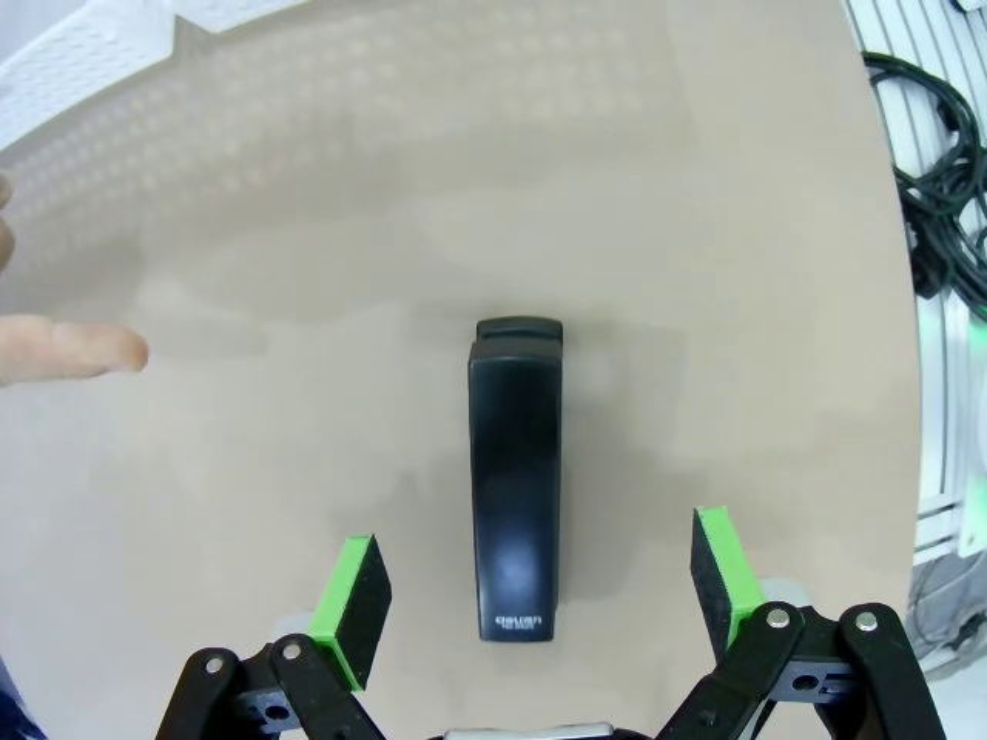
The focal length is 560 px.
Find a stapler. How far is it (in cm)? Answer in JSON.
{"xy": [517, 480], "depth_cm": 17.1}
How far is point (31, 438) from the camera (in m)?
0.234
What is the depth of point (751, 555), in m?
0.218
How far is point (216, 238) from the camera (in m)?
0.216
